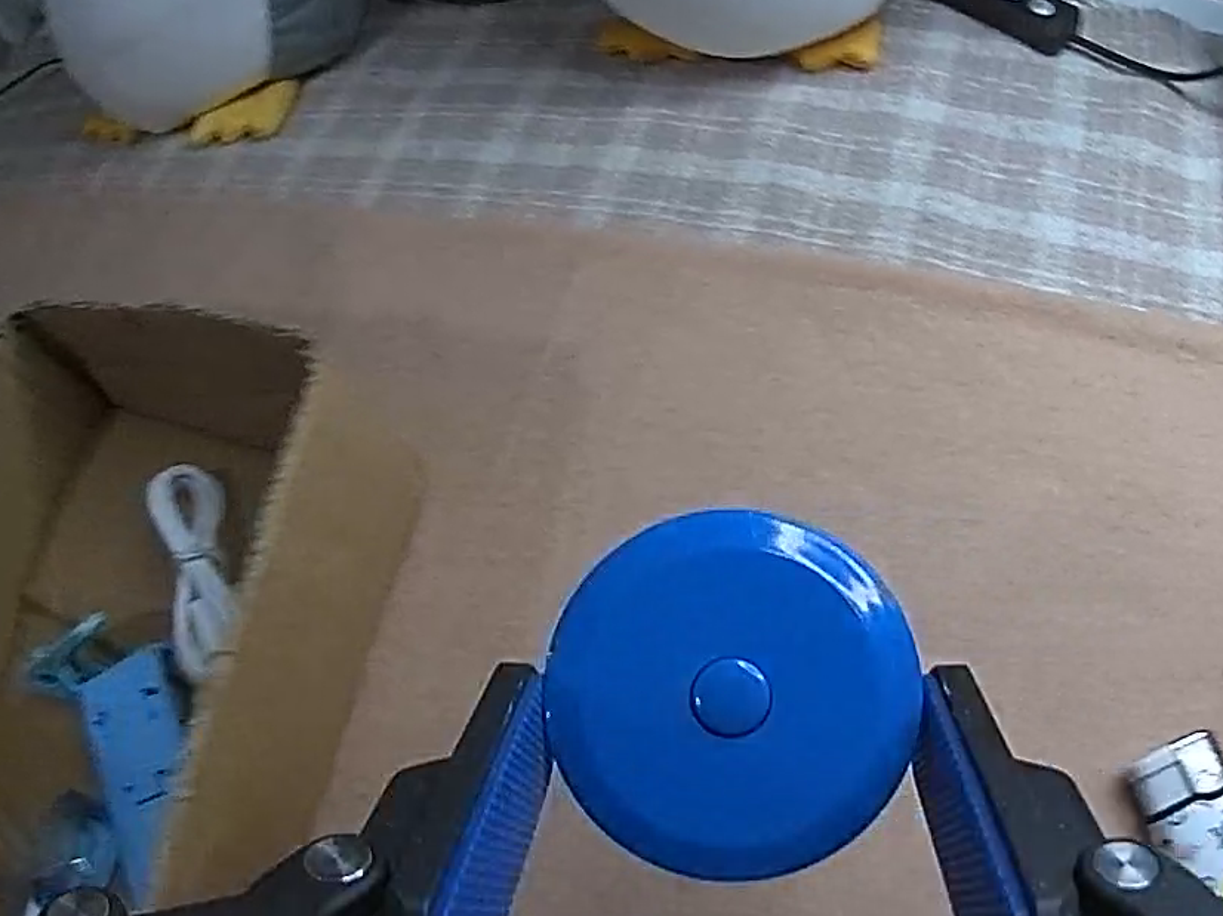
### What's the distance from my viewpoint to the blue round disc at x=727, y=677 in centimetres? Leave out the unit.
11.1

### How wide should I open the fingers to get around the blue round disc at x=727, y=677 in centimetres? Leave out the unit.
4.8

